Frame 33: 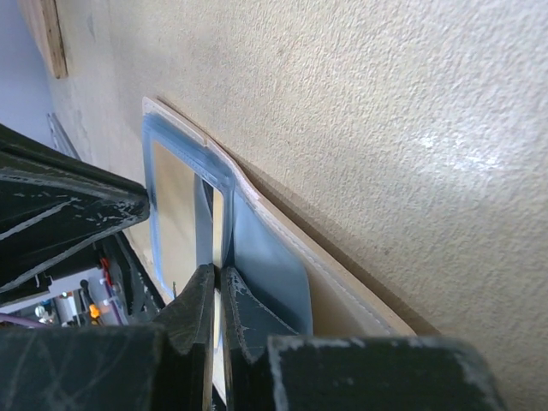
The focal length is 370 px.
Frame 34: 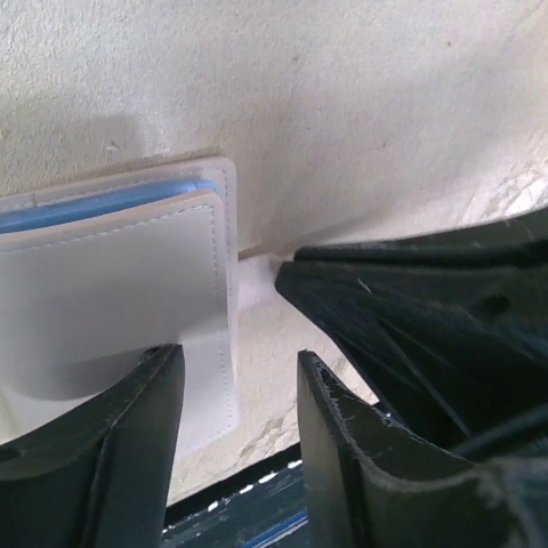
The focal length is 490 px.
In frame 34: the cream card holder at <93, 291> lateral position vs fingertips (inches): left by 1.4
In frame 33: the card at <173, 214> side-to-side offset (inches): left by 0.9
